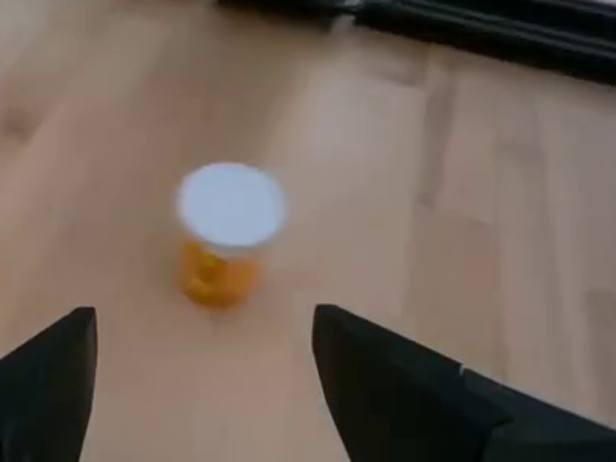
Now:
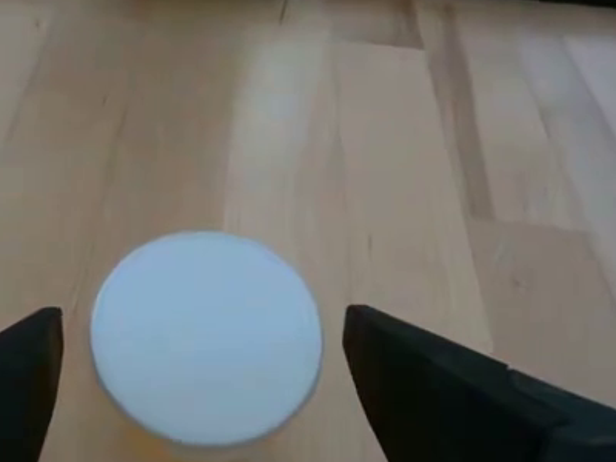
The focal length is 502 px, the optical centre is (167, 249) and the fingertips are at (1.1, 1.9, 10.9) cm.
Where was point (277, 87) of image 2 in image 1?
[315, 101]
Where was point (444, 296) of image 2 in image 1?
[384, 248]
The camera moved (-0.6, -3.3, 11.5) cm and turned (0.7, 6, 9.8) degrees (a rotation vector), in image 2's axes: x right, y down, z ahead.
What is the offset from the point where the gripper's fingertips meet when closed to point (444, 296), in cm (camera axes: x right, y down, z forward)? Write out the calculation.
In image 1: (384, 248)
Lens distortion: small
Without the rotation = (384, 248) rotated by (-0.7, -6, -9.8) degrees = (322, 223)
Disparity in x = 322 − 444 = -122 px
Pixels from centre = 322 − 167 = 155 px
Depth = (focal length × move right − pixels from centre × move ahead) ÷ disparity = (502 × (-0.6) − 155 × 11.5) ÷ (-122) = (-301.2 − 1782.5) ÷ (-122) = -2083.7 ÷ (-122) = 17.1 cm
Right of the camera = (x − centre x) × depth ÷ focal length = (444 − 167) × 17.1 ÷ 502 = 9.4 cm
Down from the camera = (y − centre y) × depth ÷ focal length = (296 − 249) × 17.1 ÷ 502 = 1.6 cm
From the fingertips = (right, down, depth) − fingertips = (9.4, 1.6, 17.1) − (1.1, 1.9, 10.9) = (8.3, -0.3, 6.2) cm
Between the fingers? no
